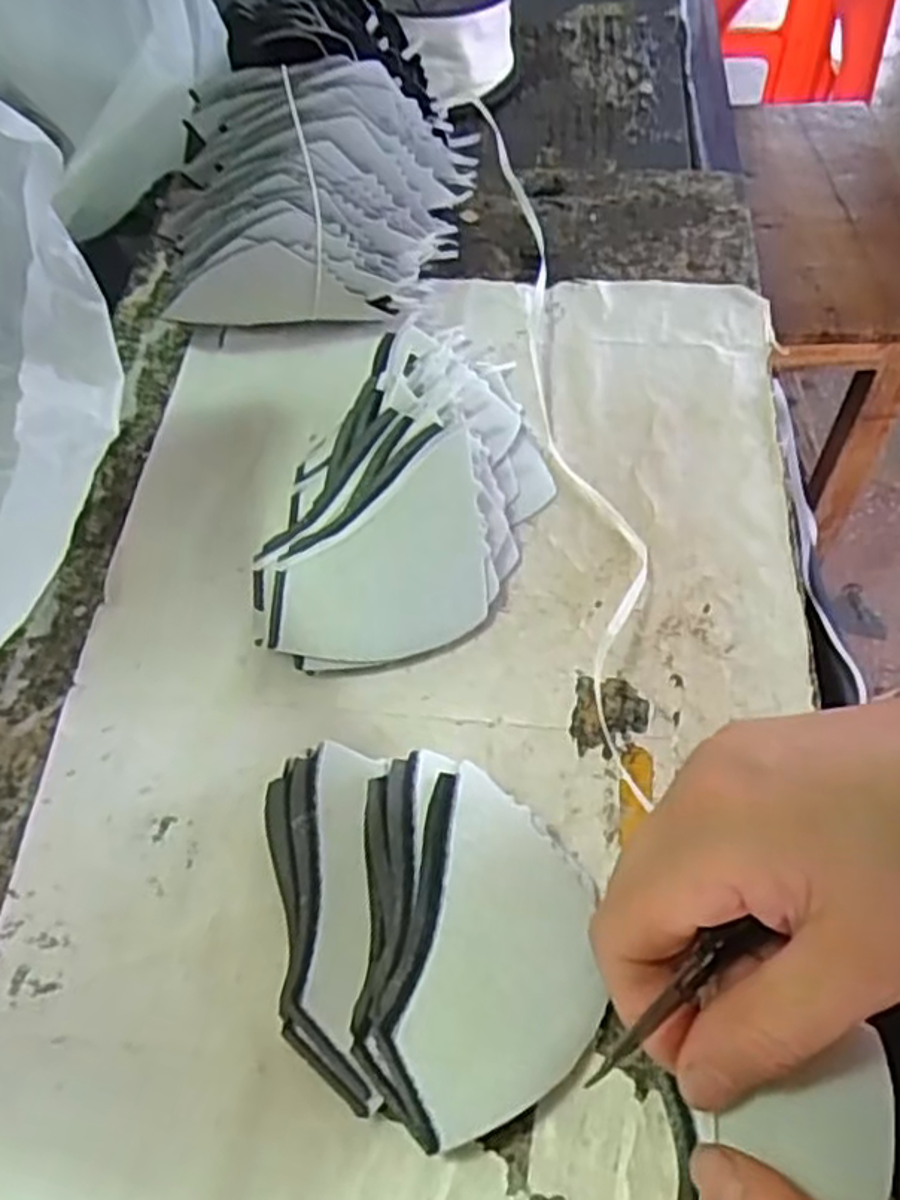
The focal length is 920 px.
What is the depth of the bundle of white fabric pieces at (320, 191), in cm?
39.9
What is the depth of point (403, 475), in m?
0.325
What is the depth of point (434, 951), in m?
0.251
